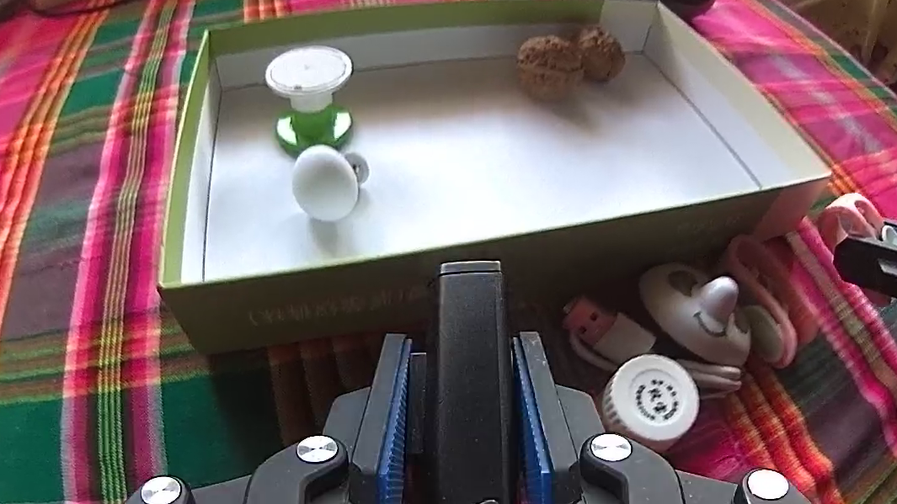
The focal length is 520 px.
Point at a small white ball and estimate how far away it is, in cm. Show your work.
Position in the image: (323, 173)
Endpoints: (325, 145), (325, 220)
Size in the image = 220 - 145 = 75 px
Physical size ~ 2.5 cm
Distance = focal length * physical size / size in the image = 520 * 2.5 / 75 = 17.3 cm
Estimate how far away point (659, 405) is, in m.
0.126
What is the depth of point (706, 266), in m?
0.178
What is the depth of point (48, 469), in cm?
10.8
